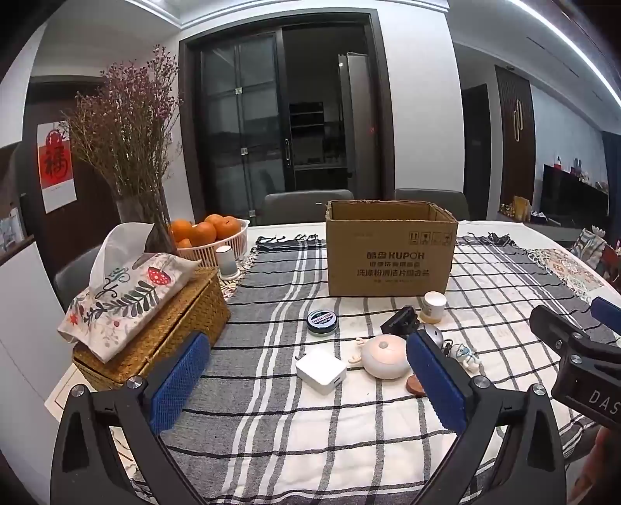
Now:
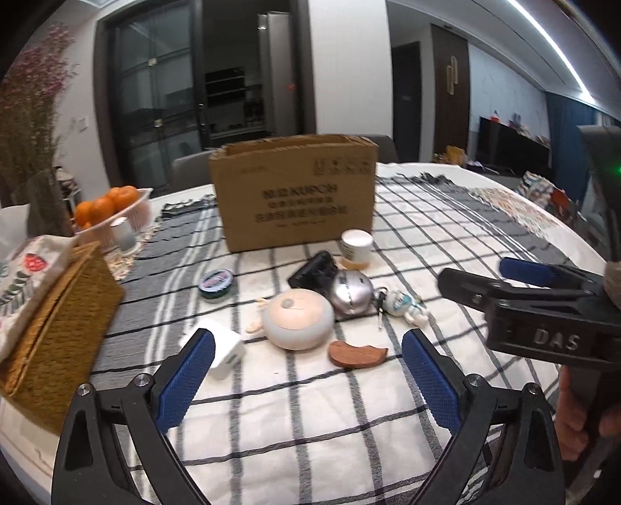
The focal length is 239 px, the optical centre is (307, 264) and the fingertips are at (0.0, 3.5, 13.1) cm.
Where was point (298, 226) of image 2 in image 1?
[389, 283]
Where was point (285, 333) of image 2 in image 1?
[379, 366]
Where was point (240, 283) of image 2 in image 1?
[340, 323]
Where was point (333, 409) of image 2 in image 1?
[405, 422]
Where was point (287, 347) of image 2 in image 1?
[378, 376]
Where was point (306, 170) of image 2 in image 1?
[402, 239]
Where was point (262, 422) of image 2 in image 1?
[354, 427]
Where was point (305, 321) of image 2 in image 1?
[395, 359]
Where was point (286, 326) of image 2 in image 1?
[381, 361]
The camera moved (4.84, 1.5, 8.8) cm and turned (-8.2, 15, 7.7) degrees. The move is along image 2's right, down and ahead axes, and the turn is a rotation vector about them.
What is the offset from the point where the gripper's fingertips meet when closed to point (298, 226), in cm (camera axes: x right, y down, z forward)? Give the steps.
In image 1: (389, 283)
Lens distortion: too large to triangulate
Estimated depth ≈ 34.7 cm
Right of the camera = (x - centre x) · depth / focal length = (298 - 307) · 34.7 / 239 = -1.3 cm
Down from the camera = (y - centre y) · depth / focal length = (226 - 264) · 34.7 / 239 = -5.5 cm
From the fingertips = (right, down, depth) - fingertips = (-1.3, -5.5, 34.7) - (0.0, 3.5, 13.1) = (-1.3, -9.0, 21.6) cm
Would closing now pinch that exact spot? no
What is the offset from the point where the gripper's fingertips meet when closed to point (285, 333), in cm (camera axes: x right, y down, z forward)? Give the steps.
In image 1: (379, 366)
Lens distortion: too large to triangulate
Estimated depth ≈ 20.5 cm
Right of the camera ≈ -2.0 cm
Down from the camera ≈ 6.1 cm
From the fingertips = (right, down, depth) - fingertips = (-2.0, 6.1, 20.5) - (0.0, 3.5, 13.1) = (-2.0, 2.6, 7.4) cm
Would closing now pinch that exact spot? no
